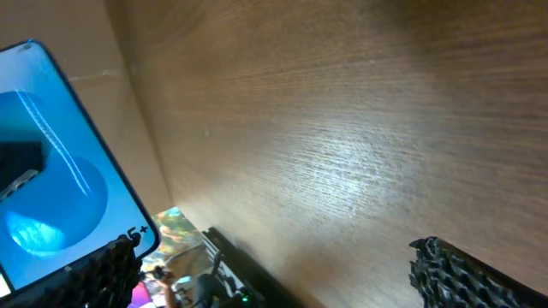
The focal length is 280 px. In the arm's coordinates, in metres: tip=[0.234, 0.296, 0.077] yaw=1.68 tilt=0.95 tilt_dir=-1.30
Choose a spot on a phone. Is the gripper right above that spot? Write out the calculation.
Phone: pixel (71, 205)
Going straight down, the gripper lands at: (413, 170)
Gap right in the picture ≈ -0.122 m
Gap up in the picture ≈ -0.036 m
Picture right, in the arm's axes = (cos(yaw), sin(yaw)) = (cos(1.68), sin(1.68)) = (-0.109, 0.994)
Picture up, in the arm's axes = (-sin(yaw), cos(yaw)) = (-0.994, -0.109)
Move = gap right × picture right + gap up × picture up = -0.122 × (-0.109, 0.994) + (-0.036) × (-0.994, -0.109) = (0.049, -0.117) m
New position = tip + move = (0.234, 0.296) + (0.049, -0.117) = (0.283, 0.179) m
Length of the move = √(0.049² + (-0.117)²) = 0.127 m
Lined up (within 0.02 m)? 0.127 ≥ 0.02, so no
